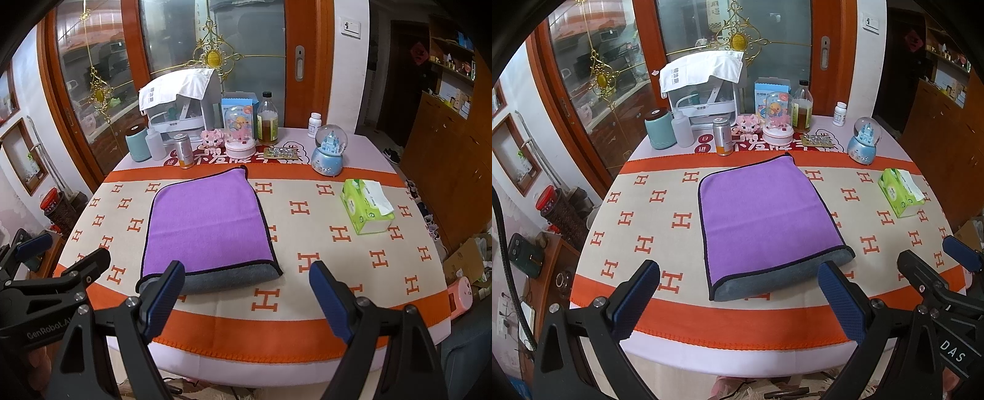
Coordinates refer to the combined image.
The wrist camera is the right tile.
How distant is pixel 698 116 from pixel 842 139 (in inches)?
21.41

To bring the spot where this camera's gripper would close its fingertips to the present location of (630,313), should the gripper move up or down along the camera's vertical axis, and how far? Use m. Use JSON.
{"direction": "down", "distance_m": 0.017}

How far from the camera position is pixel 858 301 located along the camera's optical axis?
6.8cm

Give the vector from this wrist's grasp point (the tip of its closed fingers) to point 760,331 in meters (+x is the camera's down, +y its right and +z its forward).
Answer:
(0.176, 0.041, 0.144)

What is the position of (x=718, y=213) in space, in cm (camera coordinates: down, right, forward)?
(1.1, -4.2, 42.9)

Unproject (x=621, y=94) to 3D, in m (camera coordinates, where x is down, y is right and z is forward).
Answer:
(-0.578, -0.584, 0.701)

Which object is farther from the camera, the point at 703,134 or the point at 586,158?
the point at 586,158

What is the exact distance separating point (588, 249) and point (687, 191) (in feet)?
1.10

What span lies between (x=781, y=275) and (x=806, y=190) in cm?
23.0

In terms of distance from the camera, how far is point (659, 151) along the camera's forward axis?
2.060ft

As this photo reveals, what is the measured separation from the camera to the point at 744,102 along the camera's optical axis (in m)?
0.75

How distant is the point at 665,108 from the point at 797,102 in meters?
0.46

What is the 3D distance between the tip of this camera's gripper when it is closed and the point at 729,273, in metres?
0.23

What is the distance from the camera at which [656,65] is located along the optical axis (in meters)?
0.56

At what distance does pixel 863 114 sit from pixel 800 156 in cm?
53.3

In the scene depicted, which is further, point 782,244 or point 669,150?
point 669,150

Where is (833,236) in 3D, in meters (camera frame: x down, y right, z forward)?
(0.061, 0.209, 0.368)

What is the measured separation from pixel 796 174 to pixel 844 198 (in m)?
0.14

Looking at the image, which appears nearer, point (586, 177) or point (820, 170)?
point (820, 170)

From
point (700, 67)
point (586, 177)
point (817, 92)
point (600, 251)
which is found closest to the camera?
point (600, 251)

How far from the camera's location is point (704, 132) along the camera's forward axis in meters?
0.68

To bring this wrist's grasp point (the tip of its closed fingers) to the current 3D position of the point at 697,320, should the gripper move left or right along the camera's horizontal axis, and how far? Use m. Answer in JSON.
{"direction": "left", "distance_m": 0.070}

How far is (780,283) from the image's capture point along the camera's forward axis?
310mm

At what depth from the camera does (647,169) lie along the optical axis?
0.57 meters

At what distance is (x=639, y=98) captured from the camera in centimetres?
74.3

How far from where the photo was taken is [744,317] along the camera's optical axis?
293 mm

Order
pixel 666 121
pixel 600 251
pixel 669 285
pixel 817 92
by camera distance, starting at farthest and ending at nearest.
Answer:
pixel 817 92
pixel 666 121
pixel 600 251
pixel 669 285
